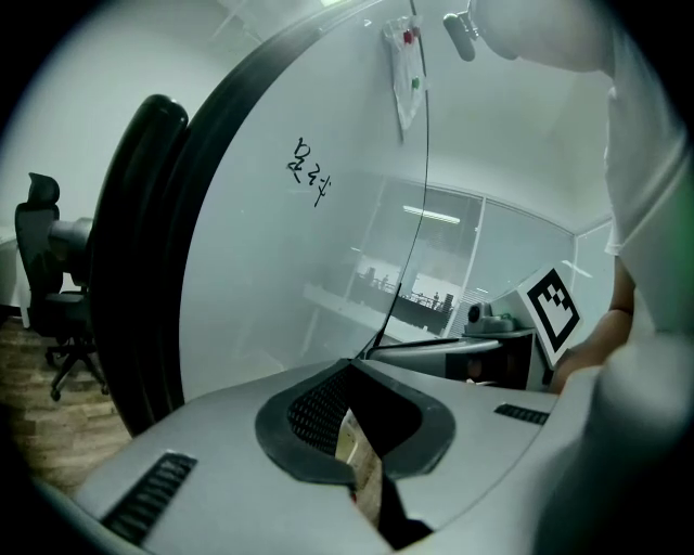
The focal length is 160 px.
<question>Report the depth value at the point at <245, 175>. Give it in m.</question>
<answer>0.067 m</answer>
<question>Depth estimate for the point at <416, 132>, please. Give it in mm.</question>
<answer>313 mm</answer>
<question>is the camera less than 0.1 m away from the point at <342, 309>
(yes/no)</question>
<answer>no</answer>
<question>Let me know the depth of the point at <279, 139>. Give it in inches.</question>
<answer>2.8 in</answer>
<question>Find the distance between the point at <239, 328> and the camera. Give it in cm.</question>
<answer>9.4 cm</answer>
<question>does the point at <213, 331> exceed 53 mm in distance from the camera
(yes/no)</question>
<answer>yes</answer>
